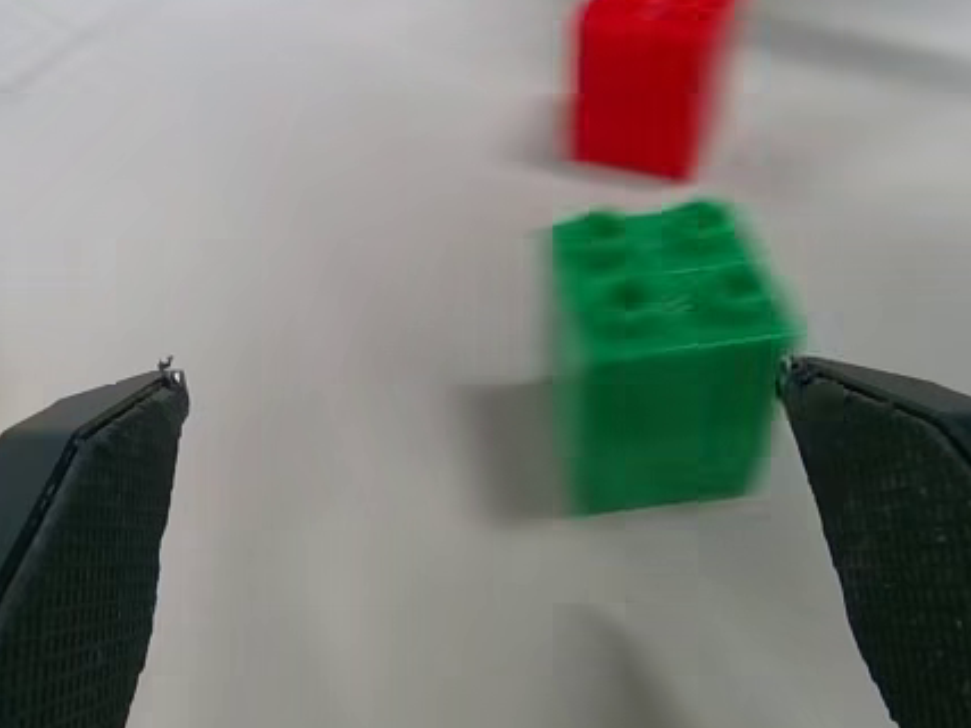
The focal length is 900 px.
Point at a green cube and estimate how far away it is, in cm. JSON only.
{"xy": [671, 324], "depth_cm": 13.0}
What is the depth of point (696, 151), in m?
0.214
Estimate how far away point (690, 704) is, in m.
0.122
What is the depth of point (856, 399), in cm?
8.9
